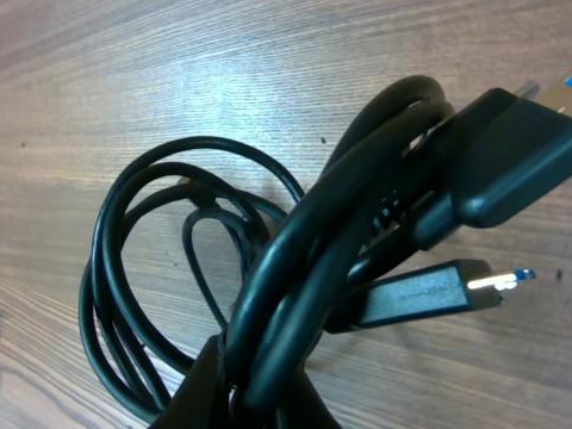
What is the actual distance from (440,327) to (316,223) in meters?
0.190

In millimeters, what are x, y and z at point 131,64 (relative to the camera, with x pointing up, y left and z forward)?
(126, 129, 312)

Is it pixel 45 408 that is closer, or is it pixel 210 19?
pixel 210 19

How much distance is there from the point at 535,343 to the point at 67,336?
39.1 cm

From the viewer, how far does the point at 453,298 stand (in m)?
0.069

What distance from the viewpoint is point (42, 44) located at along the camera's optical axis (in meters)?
0.365

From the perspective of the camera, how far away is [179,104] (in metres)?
0.293

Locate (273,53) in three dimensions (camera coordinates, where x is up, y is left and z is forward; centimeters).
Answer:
(10.7, 0.9, 25.5)

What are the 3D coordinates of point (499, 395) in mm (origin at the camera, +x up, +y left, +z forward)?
(-94, -111, 211)

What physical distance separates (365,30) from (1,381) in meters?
0.546

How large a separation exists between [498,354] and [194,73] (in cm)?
26.3

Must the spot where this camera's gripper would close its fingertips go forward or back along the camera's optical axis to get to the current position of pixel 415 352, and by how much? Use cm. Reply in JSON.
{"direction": "forward", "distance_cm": 13.3}

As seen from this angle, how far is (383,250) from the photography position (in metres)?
0.079

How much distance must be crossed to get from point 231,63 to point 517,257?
21.1 centimetres

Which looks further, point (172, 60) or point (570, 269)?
point (172, 60)

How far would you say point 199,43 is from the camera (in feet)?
0.920

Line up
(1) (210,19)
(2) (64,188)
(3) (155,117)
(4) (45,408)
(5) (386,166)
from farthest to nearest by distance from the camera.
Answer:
(4) (45,408) > (2) (64,188) > (3) (155,117) > (1) (210,19) > (5) (386,166)

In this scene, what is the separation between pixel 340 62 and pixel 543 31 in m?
0.099

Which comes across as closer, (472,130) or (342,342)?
(472,130)

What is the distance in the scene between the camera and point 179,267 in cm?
30.2

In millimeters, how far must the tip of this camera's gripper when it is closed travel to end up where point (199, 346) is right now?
223

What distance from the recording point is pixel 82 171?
0.348 metres

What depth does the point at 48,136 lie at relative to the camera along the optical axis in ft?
1.211

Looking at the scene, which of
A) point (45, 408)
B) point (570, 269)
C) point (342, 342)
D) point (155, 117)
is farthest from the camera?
point (45, 408)

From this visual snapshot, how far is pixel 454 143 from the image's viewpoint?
0.246 feet

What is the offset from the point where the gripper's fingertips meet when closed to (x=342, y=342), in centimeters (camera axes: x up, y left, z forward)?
(-4.6, -4.4, 15.2)

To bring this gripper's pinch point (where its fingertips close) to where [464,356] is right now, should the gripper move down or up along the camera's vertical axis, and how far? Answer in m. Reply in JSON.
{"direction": "down", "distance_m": 0.042}
